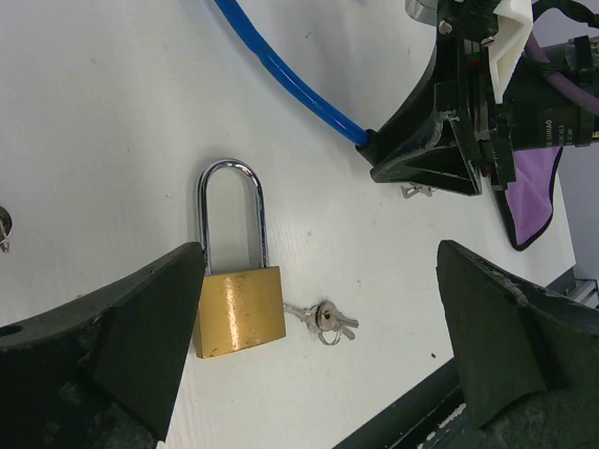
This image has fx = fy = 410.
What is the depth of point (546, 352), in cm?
7.5
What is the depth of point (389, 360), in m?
0.336
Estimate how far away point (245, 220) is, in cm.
26.5
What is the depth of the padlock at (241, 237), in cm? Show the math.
Real span ≈ 11.3 cm
Opposite edges: (241, 162), (241, 349)
Span in pixels = 349 - 162 = 187 px
Depth = focal length × real span / span in pixels = 410 × 11.3 / 187 = 24.8 cm
